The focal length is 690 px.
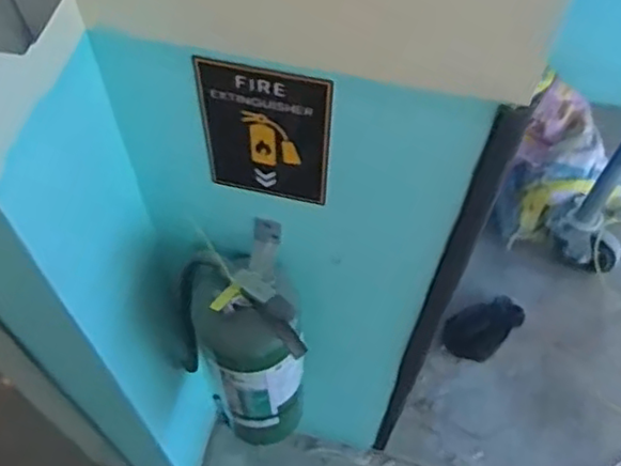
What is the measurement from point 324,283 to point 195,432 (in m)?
0.395

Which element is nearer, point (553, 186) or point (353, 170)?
point (353, 170)

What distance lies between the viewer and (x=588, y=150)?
170.5 centimetres

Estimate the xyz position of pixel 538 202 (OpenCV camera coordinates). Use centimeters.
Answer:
(53.5, -7.1, 165.3)

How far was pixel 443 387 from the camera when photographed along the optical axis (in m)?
1.512

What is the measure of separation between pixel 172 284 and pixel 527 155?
1.106m

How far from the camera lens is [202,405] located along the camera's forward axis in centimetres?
135.8

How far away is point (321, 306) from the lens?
1.359 metres

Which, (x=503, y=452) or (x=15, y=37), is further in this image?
(x=503, y=452)

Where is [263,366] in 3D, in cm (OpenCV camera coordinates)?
(-5.8, 16.3, 84.2)

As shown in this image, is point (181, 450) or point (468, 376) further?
point (468, 376)

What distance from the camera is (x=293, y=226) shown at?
130.4cm

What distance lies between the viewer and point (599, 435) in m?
1.487

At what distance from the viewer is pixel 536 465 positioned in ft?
4.785

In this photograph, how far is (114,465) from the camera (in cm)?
129.4

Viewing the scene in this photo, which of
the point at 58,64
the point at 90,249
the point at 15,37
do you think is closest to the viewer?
the point at 15,37

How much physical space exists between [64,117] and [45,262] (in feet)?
0.506

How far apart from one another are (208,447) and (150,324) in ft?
2.064

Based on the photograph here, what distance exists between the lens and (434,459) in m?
1.439

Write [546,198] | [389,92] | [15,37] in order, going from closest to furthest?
[15,37], [389,92], [546,198]

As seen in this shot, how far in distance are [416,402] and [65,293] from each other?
0.943 meters

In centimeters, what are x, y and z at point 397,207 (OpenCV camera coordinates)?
(15.6, -4.5, 125.9)

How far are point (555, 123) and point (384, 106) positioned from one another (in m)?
0.733
